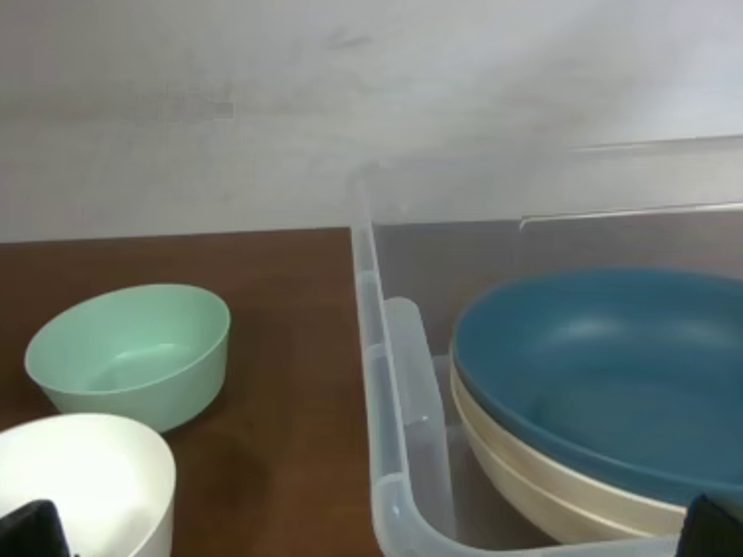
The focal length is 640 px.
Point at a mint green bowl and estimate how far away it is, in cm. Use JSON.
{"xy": [127, 356], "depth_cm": 43.3}
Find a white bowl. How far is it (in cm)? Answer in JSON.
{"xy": [87, 461], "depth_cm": 31.5}
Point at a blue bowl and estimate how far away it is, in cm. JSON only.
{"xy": [692, 384], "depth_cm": 35.0}
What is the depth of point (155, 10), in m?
0.543
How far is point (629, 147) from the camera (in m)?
0.358
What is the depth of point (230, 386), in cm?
41.4
